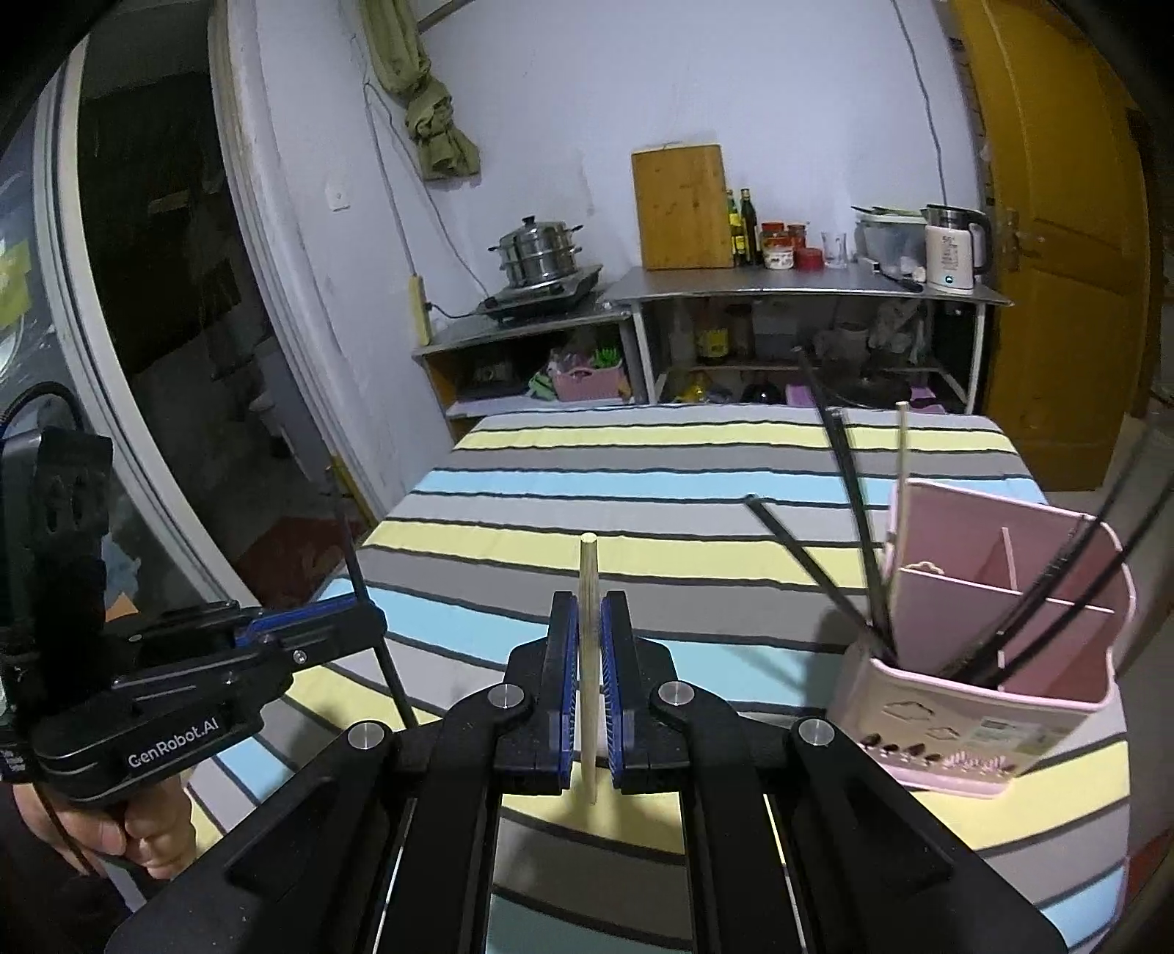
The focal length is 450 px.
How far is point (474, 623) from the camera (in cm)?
36.1
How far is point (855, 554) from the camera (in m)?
0.320
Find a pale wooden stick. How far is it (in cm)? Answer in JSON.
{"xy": [588, 607], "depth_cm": 11.7}
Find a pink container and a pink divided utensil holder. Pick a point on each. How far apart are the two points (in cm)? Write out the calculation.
Pink container: at (585, 382), depth ≈ 129.2 cm
Pink divided utensil holder: at (899, 704), depth ≈ 14.7 cm
Difference across the image ≈ 43.2 cm
Depth difference = 129.2 − 14.7 = 114.5 cm
Straight-line distance = √(difference across the image² + depth difference²) = √(43.2² + 114.5²) = 122.4 cm
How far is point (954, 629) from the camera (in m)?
0.154
